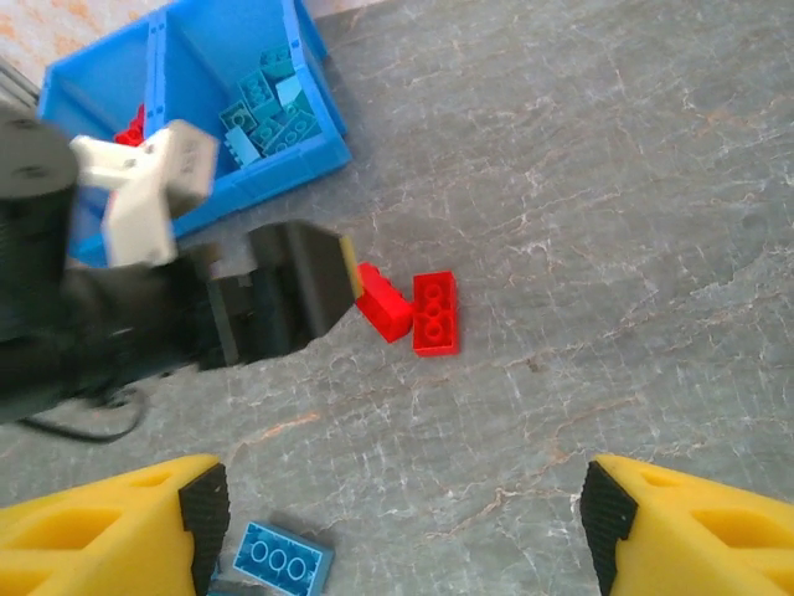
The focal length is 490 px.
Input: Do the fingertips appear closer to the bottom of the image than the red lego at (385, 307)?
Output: Yes
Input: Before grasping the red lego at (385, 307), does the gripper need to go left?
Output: Yes
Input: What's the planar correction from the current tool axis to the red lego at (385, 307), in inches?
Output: Left 0.5in / down 4.0in
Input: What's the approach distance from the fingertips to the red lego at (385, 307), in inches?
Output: 10.5in
